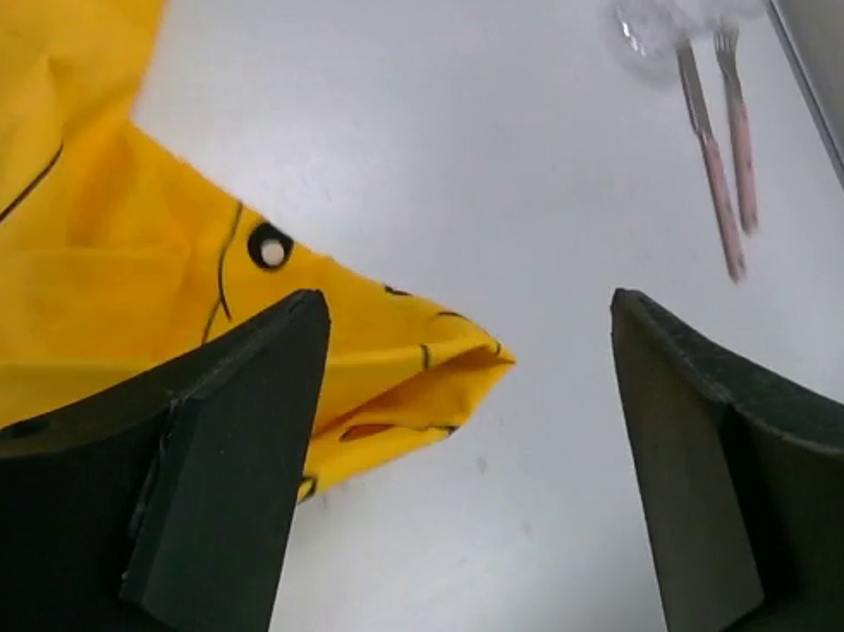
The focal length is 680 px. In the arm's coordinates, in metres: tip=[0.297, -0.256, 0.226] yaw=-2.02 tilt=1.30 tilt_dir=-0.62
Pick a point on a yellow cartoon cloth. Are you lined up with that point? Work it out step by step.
Yellow cartoon cloth: at (95, 258)
Where the gripper would land if it went straight down: (254, 402)
Gap right in the image ≈ -0.078 m
Gap up in the image ≈ 0.053 m
Image right, in the arm's axes = (cos(yaw), sin(yaw)) = (cos(-2.02), sin(-2.02)) = (-0.434, -0.901)
Image up, in the arm's axes = (-sin(yaw), cos(yaw)) = (0.901, -0.434)
Move = gap right * image right + gap up * image up = -0.078 * (-0.434, -0.901) + 0.053 * (0.901, -0.434) = (0.082, 0.047) m
New position = tip + move = (0.297, -0.256) + (0.082, 0.047) = (0.379, -0.209) m
Distance to move = sqrt(0.082^2 + 0.047^2) = 0.095 m
Lined up (within 0.02 m)? 0.095 >= 0.02, so no
